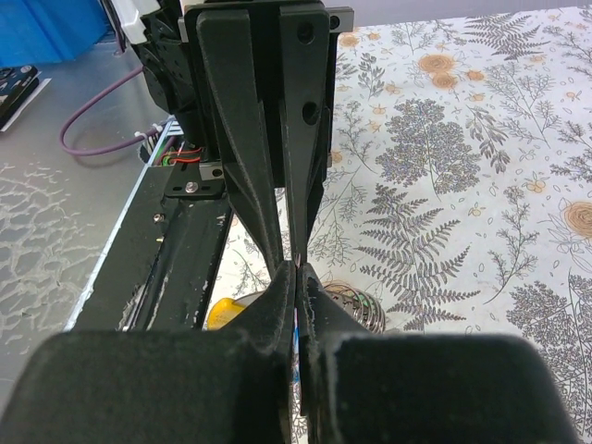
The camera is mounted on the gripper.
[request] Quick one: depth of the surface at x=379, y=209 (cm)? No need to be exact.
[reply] 36 cm
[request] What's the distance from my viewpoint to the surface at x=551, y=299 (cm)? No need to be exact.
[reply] 28 cm
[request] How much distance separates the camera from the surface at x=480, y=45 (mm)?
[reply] 489 mm
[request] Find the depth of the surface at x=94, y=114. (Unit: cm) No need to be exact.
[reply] 54 cm
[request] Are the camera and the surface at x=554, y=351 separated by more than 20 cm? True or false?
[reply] true
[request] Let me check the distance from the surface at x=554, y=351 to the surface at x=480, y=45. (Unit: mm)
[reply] 413 mm
